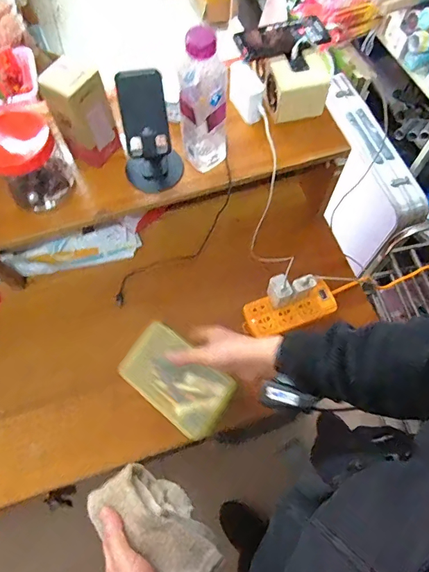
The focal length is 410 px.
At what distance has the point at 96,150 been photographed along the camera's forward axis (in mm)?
660

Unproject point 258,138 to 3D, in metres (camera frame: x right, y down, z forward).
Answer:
(0.080, -0.266, 0.737)

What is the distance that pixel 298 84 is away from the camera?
663mm

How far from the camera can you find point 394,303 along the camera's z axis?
1272mm

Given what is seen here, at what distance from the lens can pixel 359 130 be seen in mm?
1250

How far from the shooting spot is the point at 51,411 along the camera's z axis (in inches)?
28.03

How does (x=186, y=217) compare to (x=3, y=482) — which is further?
(x=186, y=217)

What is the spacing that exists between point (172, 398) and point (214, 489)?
0.86 metres

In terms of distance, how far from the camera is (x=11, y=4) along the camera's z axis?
1.52 meters

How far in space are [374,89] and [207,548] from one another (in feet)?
4.71

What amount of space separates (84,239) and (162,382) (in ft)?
1.10

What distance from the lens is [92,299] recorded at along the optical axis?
792 millimetres

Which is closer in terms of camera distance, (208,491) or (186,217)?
(186,217)

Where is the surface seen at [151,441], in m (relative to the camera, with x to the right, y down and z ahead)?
(-0.109, 0.268, 0.706)

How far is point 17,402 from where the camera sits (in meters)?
0.72

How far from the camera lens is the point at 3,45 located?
1458 mm

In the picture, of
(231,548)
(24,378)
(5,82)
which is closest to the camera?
(24,378)

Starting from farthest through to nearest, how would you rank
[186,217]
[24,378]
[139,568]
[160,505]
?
[186,217], [24,378], [160,505], [139,568]

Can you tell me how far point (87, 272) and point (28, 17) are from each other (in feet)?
7.28

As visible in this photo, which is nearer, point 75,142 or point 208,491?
point 75,142

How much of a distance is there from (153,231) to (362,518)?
654mm

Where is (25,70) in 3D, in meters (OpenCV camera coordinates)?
(-0.717, -0.817, 1.547)

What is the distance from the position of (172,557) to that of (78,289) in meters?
0.50
